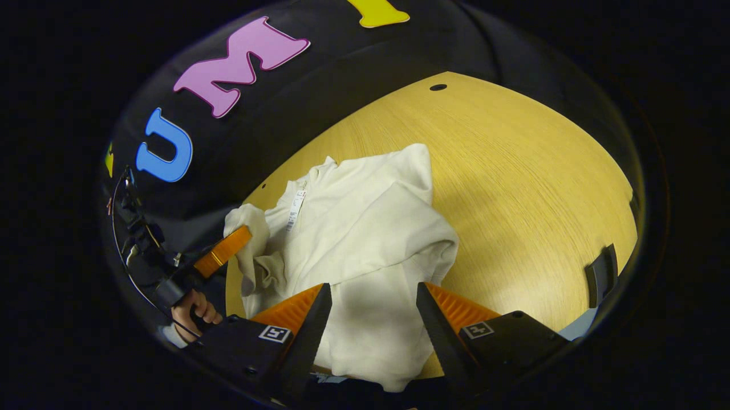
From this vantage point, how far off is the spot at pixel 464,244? ~7.5 in
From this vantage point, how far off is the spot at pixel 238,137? ~18.6 in
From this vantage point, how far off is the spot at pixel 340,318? ~8.2 in
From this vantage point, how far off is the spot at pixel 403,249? ~7.9 in
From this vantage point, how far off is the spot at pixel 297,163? ~23.2 in
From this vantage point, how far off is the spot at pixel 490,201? ~7.7 in
